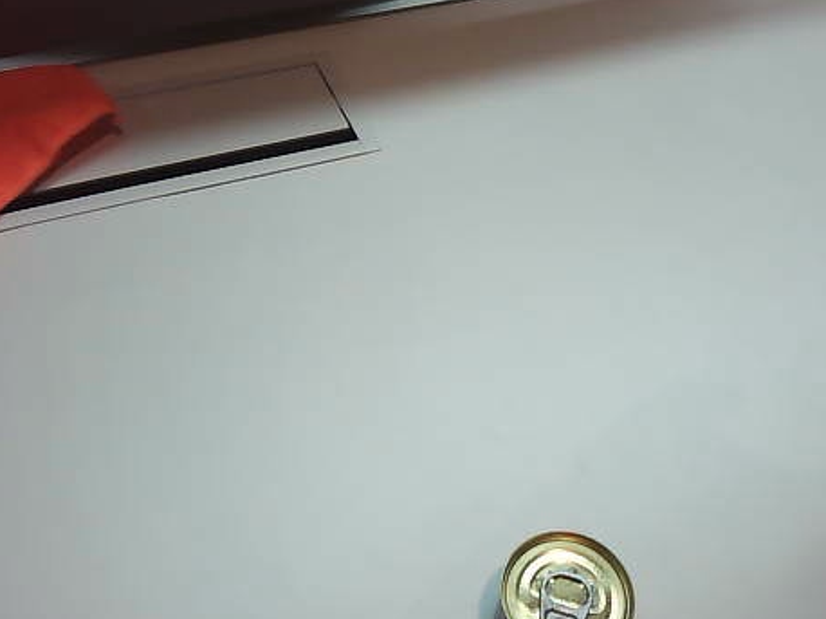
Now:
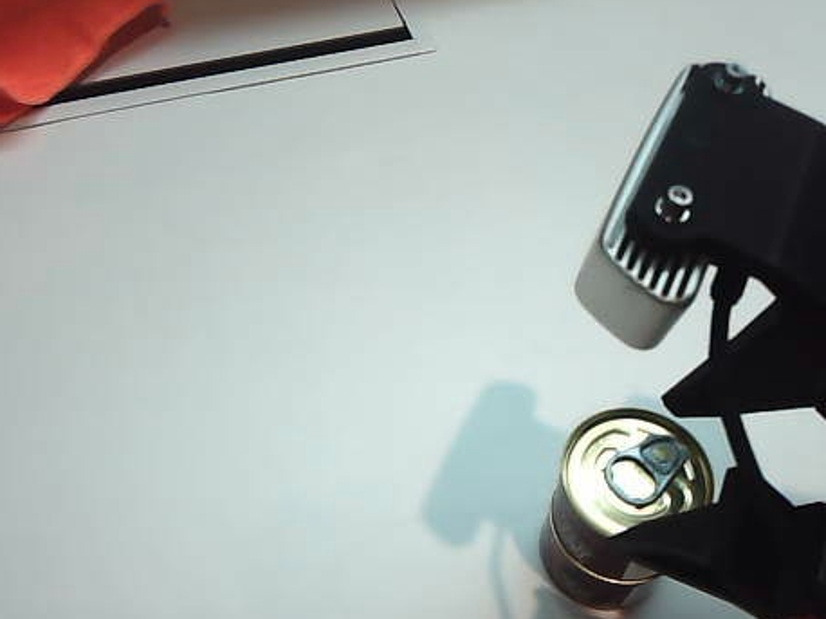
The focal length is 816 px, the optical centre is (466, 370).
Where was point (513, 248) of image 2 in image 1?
[458, 333]
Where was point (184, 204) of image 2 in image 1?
[137, 305]
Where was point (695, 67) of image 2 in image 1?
moved
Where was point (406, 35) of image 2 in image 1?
[352, 136]
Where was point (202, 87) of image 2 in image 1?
[153, 192]
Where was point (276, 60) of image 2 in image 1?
[225, 163]
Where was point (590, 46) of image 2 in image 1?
[525, 139]
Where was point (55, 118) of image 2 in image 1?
[9, 225]
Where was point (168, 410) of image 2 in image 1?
[122, 511]
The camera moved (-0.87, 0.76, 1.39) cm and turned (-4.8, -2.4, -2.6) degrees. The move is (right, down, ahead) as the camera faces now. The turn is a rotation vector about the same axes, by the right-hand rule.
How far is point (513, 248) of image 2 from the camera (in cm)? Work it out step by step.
Match in image 1: (458, 333)
Lens distortion: small
Corrected for the turn = (458, 333) rotated by (4.8, 2.4, 2.6) degrees = (496, 265)
Disparity in x = 496 − 513 = -17 px
Pixels from centre = 496 − 466 = 30 px
Depth = (focal length × move right − pixels from centre × move ahead) / disparity = (816 × (-0.87) − 30 × 1.39) / (-17) = (-709.92 − 41.7) / (-17) = -751.62 / (-17) = 44.2 cm
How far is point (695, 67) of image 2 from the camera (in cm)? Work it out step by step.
Match in image 1: it moved, so can't triangulate
Depth by eye ≈ 18.9 cm
